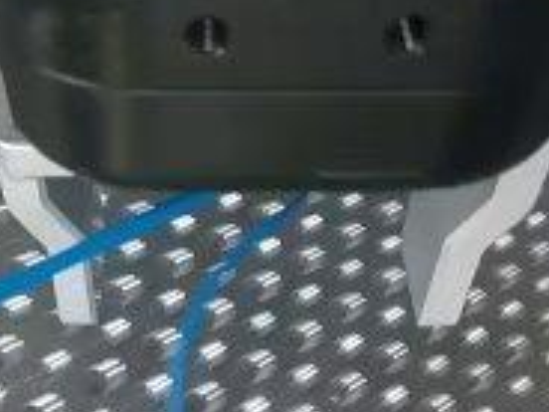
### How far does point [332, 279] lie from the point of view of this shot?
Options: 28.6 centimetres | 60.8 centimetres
28.6 centimetres

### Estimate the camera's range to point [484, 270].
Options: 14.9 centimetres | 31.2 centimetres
31.2 centimetres

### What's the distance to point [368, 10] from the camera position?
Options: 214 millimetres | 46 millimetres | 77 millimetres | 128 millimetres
77 millimetres

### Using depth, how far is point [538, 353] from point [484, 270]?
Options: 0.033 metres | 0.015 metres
0.033 metres

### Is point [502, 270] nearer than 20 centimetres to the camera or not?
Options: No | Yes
No

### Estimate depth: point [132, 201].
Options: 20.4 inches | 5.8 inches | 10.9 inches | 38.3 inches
10.9 inches

